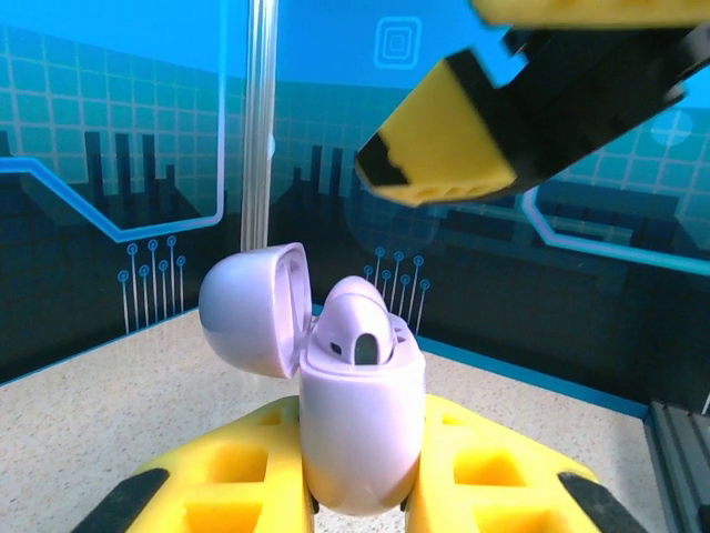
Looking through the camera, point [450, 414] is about 7.7 cm away.
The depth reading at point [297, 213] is 84.2 cm.
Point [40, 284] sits 55.2 cm from the camera.
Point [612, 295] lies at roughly 62.0 cm from the camera.
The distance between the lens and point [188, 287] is 77.9 cm.
